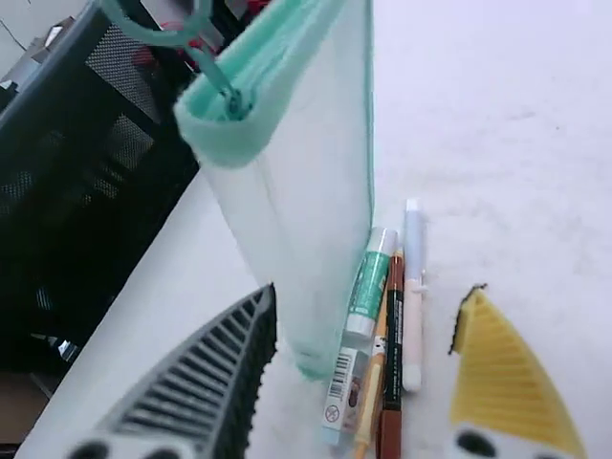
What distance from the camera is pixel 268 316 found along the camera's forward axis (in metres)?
0.116

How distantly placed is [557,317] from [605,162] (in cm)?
10.9

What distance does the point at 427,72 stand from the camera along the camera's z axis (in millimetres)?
415

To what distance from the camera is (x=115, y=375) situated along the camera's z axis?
43.5cm

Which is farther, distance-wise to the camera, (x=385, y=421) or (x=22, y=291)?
(x=22, y=291)

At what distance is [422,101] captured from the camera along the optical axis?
396mm

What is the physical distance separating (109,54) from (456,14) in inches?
15.21

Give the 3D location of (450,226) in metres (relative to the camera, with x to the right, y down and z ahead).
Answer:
(0.104, -0.003, 0.309)

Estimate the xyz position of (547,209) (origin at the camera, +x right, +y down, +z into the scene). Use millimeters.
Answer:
(154, -13, 276)

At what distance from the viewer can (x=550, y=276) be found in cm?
25.3

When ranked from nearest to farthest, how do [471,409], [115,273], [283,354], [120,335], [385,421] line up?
[471,409] → [385,421] → [283,354] → [120,335] → [115,273]

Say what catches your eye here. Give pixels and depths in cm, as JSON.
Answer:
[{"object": "teal-capped stick", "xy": [363, 283], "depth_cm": 29.5}, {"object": "orange pencil", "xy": [371, 392], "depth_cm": 26.8}]

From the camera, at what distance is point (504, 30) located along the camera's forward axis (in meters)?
0.387

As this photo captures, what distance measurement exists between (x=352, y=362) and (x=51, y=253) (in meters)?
0.431

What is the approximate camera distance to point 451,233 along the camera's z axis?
0.305 meters

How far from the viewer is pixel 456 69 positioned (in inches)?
15.53

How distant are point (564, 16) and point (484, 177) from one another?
0.166 m

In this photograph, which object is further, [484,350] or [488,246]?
[488,246]
